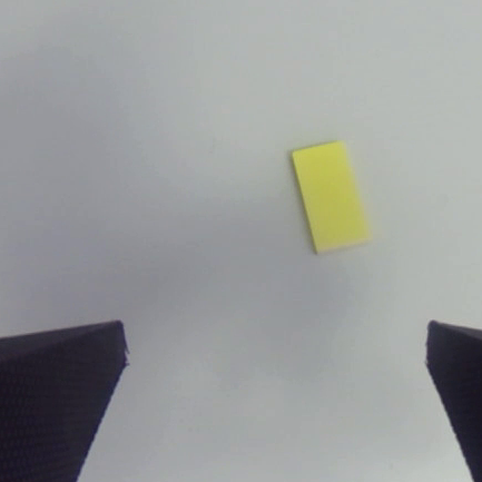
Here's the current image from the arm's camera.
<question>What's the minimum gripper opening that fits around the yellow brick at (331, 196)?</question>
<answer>2.3 centimeters</answer>
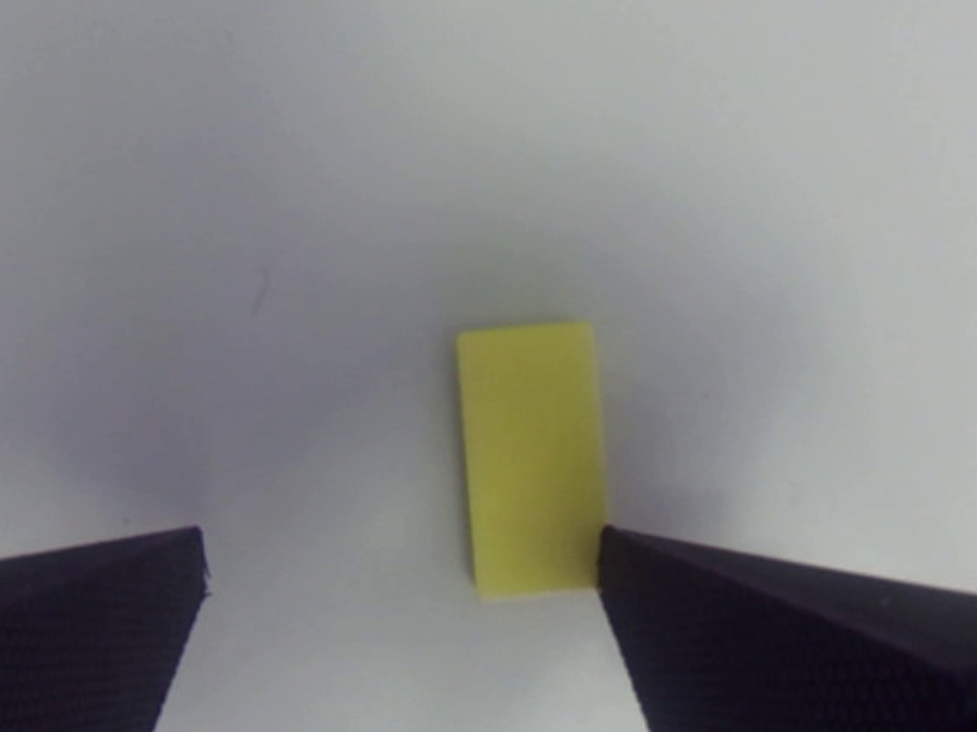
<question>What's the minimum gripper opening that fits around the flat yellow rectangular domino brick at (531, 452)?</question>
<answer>2.1 centimeters</answer>
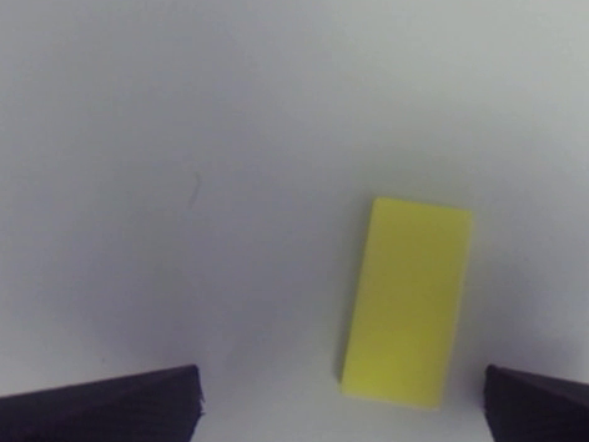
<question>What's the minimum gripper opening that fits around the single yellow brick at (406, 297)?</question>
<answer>2.2 centimeters</answer>
